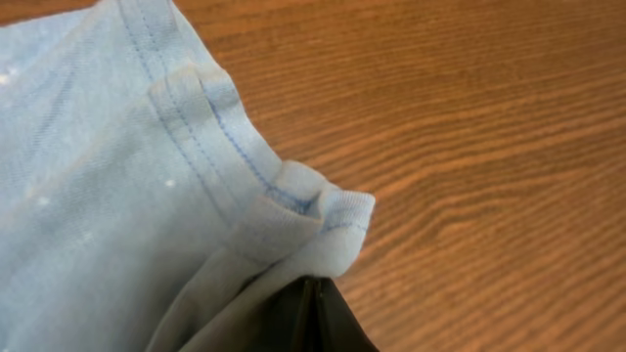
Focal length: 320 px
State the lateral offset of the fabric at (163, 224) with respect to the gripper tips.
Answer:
Left 4.5 cm
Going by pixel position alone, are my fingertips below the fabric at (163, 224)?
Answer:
Yes
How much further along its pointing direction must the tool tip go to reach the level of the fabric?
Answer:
1.0 cm
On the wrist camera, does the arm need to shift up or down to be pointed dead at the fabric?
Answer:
Up
